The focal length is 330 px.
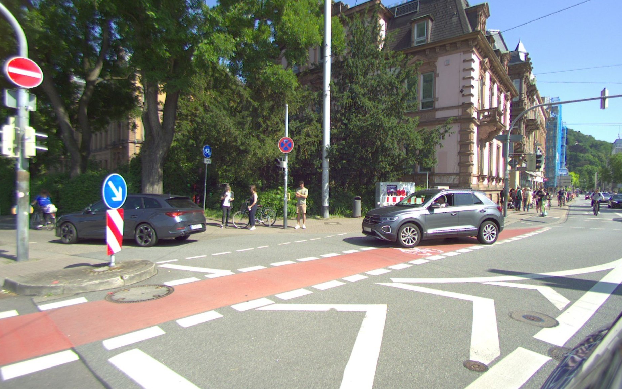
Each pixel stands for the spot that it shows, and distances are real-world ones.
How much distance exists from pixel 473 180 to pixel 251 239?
47.6ft

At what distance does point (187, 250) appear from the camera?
8.78m

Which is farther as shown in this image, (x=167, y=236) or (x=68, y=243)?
(x=68, y=243)

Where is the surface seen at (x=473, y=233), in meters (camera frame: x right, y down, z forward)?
(4.57, 1.06, 9.40)

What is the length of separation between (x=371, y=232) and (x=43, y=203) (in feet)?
46.2

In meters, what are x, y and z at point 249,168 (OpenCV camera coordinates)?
(-2.97, -1.18, 15.94)

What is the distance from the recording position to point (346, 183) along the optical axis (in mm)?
18421

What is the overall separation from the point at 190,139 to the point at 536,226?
27570 millimetres

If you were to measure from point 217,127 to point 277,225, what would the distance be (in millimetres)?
5532

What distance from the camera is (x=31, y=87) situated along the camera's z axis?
7.14 meters

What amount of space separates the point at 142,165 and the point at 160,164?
821 mm

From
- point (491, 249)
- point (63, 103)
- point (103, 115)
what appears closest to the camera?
point (491, 249)

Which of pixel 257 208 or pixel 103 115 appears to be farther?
pixel 103 115

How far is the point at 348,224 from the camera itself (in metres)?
14.3

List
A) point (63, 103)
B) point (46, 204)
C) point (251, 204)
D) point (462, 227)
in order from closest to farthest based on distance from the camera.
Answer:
point (462, 227)
point (251, 204)
point (46, 204)
point (63, 103)

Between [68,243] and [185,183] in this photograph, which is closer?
[68,243]

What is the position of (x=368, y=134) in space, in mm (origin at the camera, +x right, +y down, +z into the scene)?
(2888, -2879, 16682)

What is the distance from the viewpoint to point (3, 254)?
824 cm

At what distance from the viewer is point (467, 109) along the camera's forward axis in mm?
19552

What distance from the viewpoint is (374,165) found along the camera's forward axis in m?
15.9

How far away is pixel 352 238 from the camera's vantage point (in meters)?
10.8

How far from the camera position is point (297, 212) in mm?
13351

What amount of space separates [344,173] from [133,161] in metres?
11.8
